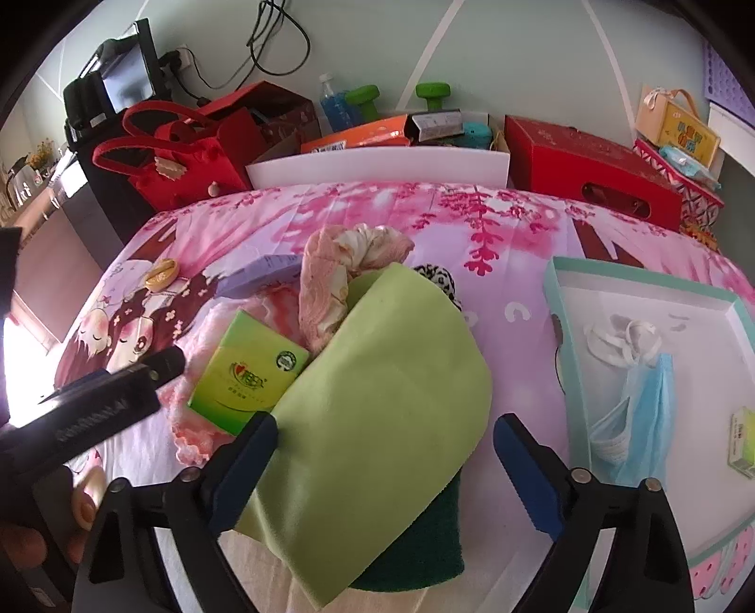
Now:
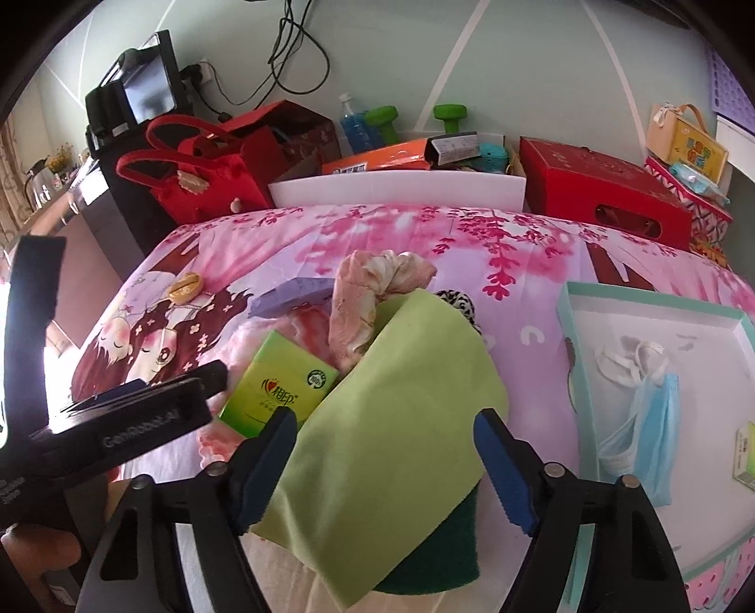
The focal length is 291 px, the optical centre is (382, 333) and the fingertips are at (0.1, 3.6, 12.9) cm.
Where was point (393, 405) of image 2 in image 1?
[366, 387]
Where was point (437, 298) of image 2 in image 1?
[414, 273]
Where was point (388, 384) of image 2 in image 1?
[360, 363]
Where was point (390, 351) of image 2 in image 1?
[363, 328]
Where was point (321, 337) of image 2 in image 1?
[292, 317]
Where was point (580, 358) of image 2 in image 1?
[568, 336]
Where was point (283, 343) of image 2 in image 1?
[251, 324]
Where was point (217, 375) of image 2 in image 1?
[172, 360]
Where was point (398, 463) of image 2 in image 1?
[373, 451]
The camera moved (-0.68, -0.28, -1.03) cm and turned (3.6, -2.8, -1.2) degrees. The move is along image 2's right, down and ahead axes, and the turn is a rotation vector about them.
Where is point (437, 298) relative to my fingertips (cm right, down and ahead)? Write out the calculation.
Same point in image 1: (414, 273)
Lens distortion: small
Without the rotation = (414, 273) rotated by (-3.6, 2.8, 1.2) degrees = (429, 292)
Parallax in x = 429 - 437 = -8 px, too small to triangulate
Depth: about 17.0 cm
Right of the camera = (x - centre x) * depth / focal length = (437 - 382) * 17.0 / 291 = 3.2 cm
Down from the camera = (y - centre y) * depth / focal length = (298 - 333) * 17.0 / 291 = -2.0 cm
Offset = (right, down, depth) - fingertips = (3.2, -2.0, 17.0) - (0.1, 3.6, 12.9) = (3.1, -5.6, 4.1) cm
Would the fingertips close on that exact spot? no
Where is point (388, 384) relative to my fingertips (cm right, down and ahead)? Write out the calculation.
Same point in image 1: (360, 363)
Lens distortion: small
Without the rotation = (360, 363) rotated by (-3.6, 2.8, 1.2) degrees = (373, 381)
Parallax in x = 373 - 388 = -15 px
Pixels from centre = 373 - 382 = -9 px
Depth = (focal length * move right - pixels from centre * move ahead) / parallax = (291 * (-0.68) - (-9) * (-1.03)) / (-15) = (-197.88 - 9.27) / (-15) = -207.15 / (-15) = 13.8 cm
Right of the camera = (x - centre x) * depth / focal length = (388 - 382) * 13.8 / 291 = 0.3 cm
Down from the camera = (y - centre y) * depth / focal length = (384 - 333) * 13.8 / 291 = 2.4 cm
Offset = (right, down, depth) - fingertips = (0.3, 2.4, 13.8) - (0.1, 3.6, 12.9) = (0.2, -1.2, 0.9) cm
Would the fingertips close on that exact spot? maybe
